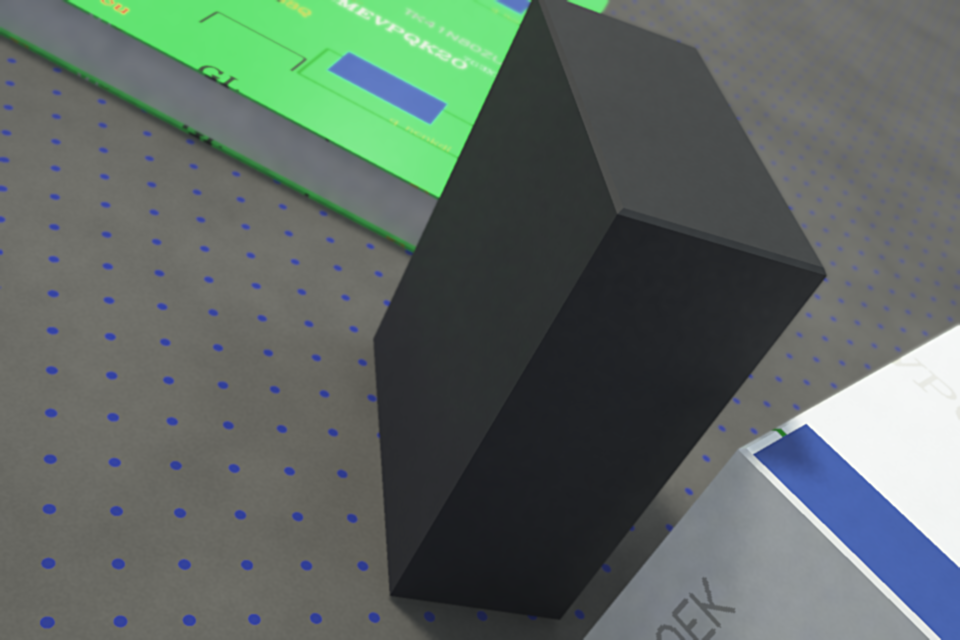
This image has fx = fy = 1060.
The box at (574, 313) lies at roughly 0.166m from the camera.
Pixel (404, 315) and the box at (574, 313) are 0.085m apart.
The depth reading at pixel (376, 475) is 0.233m.
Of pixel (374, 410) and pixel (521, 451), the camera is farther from pixel (374, 410).
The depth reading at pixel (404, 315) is 0.245m.
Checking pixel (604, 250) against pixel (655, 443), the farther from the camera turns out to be pixel (655, 443).
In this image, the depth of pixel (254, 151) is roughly 0.302m.
